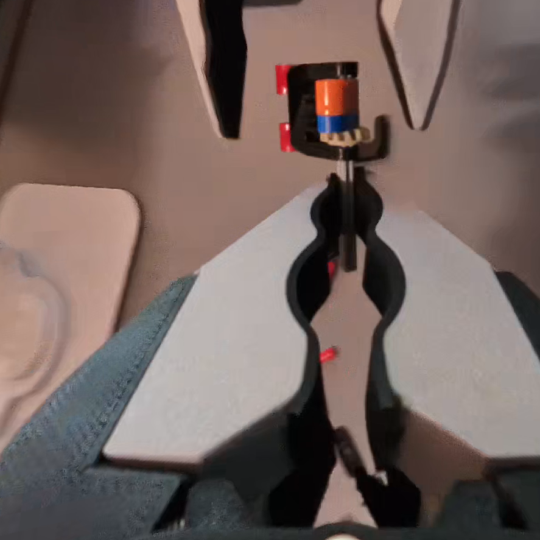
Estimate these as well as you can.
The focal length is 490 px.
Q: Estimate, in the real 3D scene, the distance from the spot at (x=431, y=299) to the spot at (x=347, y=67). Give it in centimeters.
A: 6 centimeters.
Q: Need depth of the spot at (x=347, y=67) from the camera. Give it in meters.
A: 0.11 meters.
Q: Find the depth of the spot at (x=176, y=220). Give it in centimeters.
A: 33 centimeters.
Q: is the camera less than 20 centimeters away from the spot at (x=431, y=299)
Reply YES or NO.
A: YES.
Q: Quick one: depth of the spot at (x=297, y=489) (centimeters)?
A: 25 centimeters.
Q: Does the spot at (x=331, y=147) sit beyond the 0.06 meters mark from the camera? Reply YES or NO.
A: YES.
